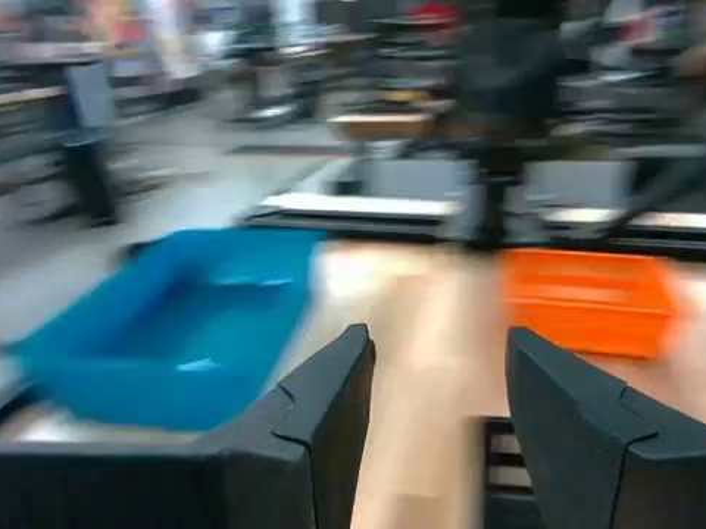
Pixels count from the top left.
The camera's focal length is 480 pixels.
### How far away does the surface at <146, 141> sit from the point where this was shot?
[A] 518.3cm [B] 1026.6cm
[A] 518.3cm

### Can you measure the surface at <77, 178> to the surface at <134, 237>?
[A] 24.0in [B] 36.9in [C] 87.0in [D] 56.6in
[A] 24.0in

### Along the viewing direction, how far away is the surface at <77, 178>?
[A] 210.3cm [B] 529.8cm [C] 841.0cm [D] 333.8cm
[D] 333.8cm

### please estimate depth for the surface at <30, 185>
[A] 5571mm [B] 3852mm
[B] 3852mm

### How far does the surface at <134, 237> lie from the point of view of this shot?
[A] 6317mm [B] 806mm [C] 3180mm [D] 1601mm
[C] 3180mm

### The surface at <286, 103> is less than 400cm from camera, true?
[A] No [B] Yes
[A] No

